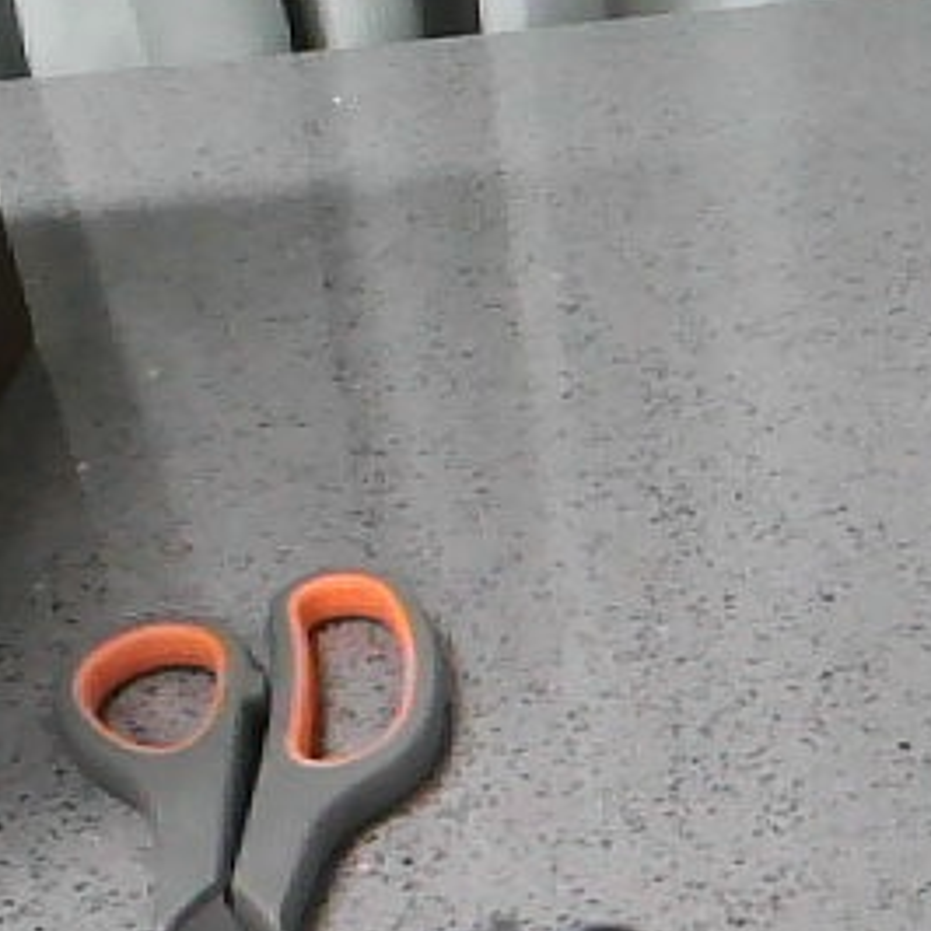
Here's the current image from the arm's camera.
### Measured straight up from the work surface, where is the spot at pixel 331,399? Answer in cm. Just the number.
0.0

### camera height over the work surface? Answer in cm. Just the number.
21.1

